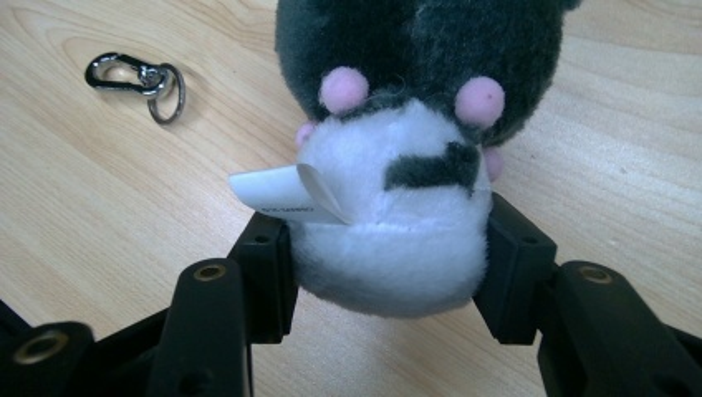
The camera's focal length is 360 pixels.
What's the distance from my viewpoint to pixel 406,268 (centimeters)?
7.6 centimeters
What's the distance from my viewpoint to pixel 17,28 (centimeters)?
20.9 centimeters
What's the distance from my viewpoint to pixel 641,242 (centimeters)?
13.5 centimeters
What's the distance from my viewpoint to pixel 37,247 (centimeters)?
19.1 centimeters
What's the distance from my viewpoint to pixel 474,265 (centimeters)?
8.2 centimeters
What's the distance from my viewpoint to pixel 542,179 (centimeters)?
14.4 centimeters
